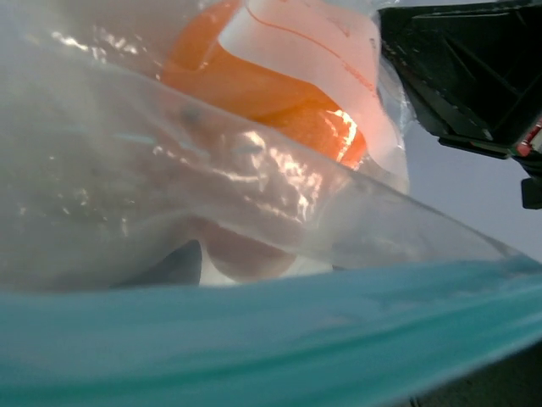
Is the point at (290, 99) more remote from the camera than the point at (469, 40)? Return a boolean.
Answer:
False
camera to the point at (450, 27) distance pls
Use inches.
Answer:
5.8
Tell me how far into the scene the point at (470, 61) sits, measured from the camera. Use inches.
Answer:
6.0
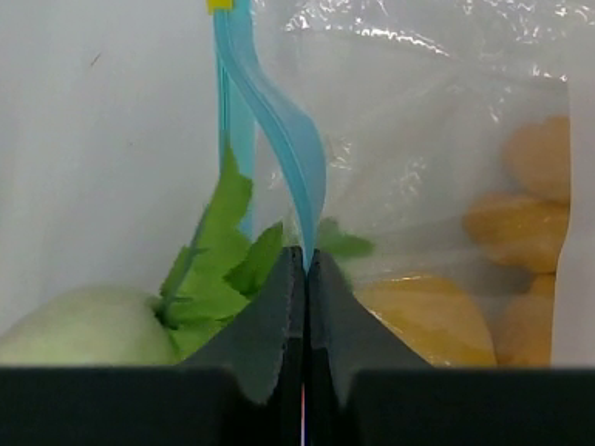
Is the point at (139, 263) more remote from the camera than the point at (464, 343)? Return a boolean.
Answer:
True
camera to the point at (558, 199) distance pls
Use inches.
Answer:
8.7
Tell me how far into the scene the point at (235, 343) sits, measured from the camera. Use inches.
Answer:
3.5
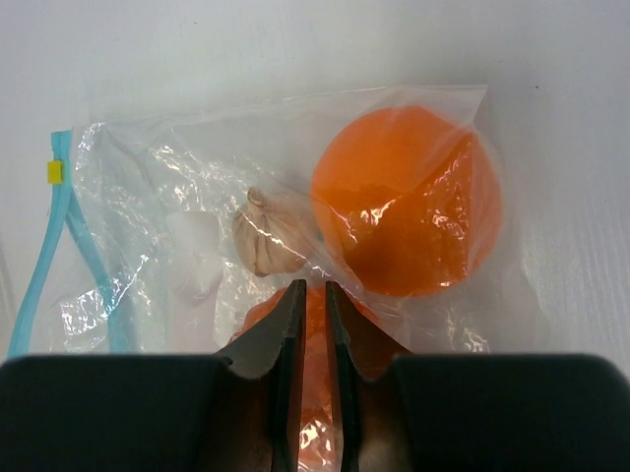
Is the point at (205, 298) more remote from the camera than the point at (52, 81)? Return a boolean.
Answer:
False
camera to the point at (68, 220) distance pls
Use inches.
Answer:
11.2
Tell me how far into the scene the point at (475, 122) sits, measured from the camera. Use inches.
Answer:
7.1
